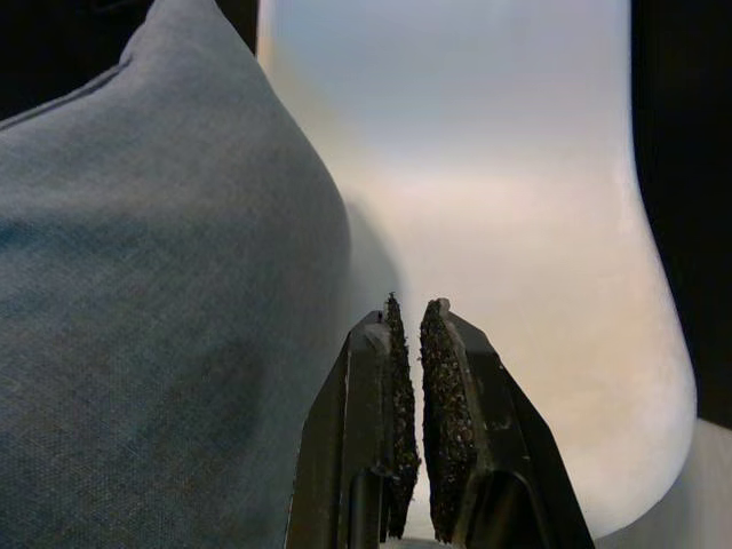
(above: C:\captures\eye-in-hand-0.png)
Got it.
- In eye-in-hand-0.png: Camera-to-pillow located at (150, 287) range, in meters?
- about 0.170m
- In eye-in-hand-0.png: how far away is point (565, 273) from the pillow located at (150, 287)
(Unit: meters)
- about 0.364m
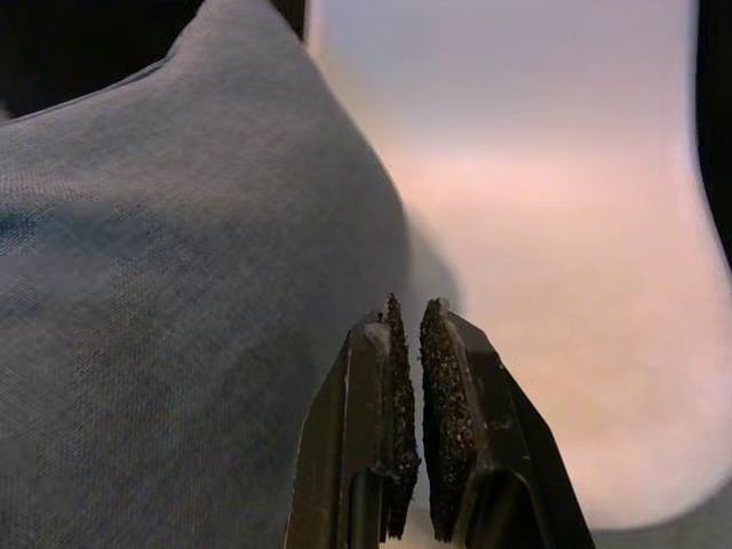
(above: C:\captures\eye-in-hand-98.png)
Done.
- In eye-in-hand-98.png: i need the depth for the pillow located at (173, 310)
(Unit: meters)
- about 0.140m
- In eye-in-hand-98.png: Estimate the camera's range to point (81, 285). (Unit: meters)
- about 0.131m
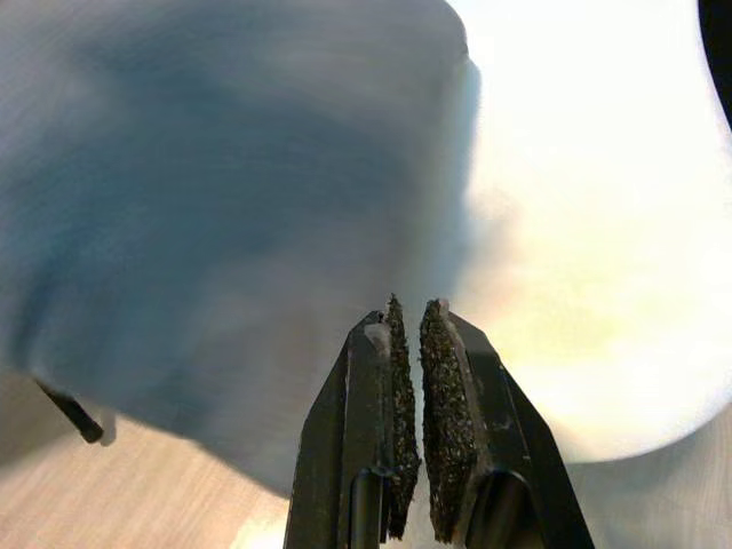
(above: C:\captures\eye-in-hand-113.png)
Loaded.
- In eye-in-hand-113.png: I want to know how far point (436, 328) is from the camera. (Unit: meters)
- about 0.096m
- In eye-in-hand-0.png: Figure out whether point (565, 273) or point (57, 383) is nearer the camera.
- point (57, 383)
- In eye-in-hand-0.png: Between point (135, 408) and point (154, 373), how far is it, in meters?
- about 0.013m
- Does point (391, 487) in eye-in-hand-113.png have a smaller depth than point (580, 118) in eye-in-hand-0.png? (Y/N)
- Y
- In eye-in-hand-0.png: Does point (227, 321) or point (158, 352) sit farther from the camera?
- point (227, 321)
